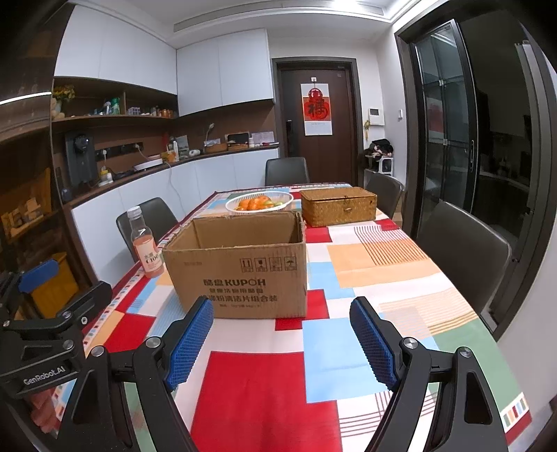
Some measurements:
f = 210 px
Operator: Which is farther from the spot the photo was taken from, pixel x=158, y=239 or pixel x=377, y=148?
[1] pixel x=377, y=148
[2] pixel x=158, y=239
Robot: 1
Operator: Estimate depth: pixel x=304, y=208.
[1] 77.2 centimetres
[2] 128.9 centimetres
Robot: 1
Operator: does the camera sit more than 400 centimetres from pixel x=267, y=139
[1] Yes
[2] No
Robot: 2
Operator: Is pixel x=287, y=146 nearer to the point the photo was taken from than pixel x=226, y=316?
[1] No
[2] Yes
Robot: 1
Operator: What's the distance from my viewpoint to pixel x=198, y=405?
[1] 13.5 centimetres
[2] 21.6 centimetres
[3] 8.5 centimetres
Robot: 2
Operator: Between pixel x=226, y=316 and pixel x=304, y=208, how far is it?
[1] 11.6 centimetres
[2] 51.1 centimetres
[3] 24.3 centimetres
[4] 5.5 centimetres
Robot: 2
